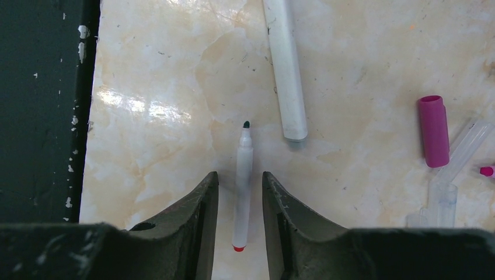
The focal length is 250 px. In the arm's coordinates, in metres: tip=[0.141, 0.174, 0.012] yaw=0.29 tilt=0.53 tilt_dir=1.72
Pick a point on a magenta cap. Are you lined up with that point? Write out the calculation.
Magenta cap: pixel (430, 103)
Going straight down, the gripper lands at: (240, 174)
Offset right in the image ≈ 0.103 m
Offset up in the image ≈ 0.044 m
Image right, in the arm's axes = (cos(yaw), sin(yaw)) = (cos(0.29), sin(0.29)) = (0.958, 0.286)
Image up, in the arm's axes = (-sin(yaw), cos(yaw)) = (-0.286, 0.958)
Move = offset right × image right + offset up × image up = 0.103 × (0.958, 0.286) + 0.044 × (-0.286, 0.958) = (0.086, 0.072) m
Goal = tip + move = (0.141, 0.174) + (0.086, 0.072) = (0.227, 0.246) m
Length of the move = √(0.086² + 0.072²) = 0.112 m
Lined up (within 0.02 m)? 0.112 ≥ 0.02, so no
